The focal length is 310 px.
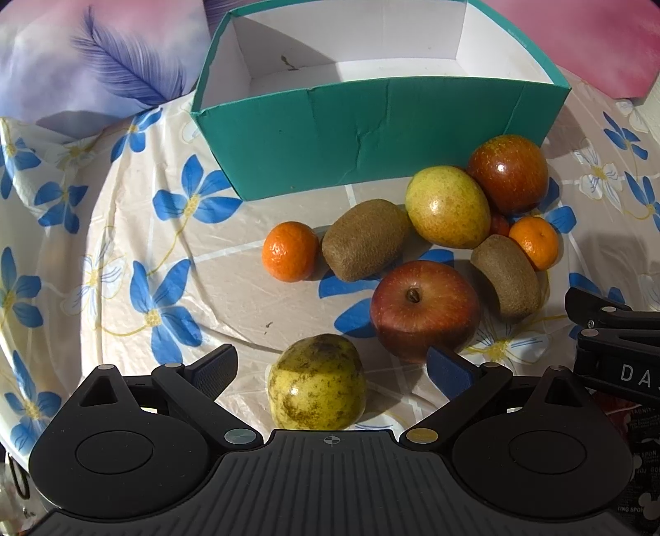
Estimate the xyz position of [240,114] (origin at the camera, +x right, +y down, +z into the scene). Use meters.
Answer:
(-0.057, -0.100, 0.170)

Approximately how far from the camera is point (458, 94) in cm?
16.9

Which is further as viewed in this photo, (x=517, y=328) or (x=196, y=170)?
(x=196, y=170)

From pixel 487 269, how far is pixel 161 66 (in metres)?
0.440

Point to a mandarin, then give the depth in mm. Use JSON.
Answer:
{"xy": [291, 252], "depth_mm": 201}

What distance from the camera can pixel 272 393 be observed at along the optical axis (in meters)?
0.165

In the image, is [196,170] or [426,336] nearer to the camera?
[426,336]

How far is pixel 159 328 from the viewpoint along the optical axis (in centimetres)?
23.1

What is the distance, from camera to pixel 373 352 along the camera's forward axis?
213 millimetres

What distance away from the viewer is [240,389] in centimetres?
21.1

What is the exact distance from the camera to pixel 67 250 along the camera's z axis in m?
0.276

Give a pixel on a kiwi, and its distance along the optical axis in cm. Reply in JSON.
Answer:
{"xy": [365, 245], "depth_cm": 20.1}

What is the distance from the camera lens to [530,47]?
18.2 cm

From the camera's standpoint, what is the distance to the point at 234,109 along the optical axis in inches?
6.54

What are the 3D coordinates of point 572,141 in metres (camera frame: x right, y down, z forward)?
(0.297, -0.160, 0.264)

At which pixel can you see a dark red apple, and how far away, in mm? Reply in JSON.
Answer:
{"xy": [510, 173], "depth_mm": 187}

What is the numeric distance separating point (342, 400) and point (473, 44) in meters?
0.404

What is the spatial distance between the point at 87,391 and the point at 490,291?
23.1 centimetres

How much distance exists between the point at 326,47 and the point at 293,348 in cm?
34.8

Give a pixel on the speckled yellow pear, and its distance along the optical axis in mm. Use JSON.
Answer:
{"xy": [317, 384], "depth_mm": 154}

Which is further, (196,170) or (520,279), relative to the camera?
(196,170)

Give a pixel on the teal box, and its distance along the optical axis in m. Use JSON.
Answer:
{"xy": [371, 136], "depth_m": 0.205}

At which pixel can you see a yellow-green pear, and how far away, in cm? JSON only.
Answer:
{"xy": [448, 206], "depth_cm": 19.1}
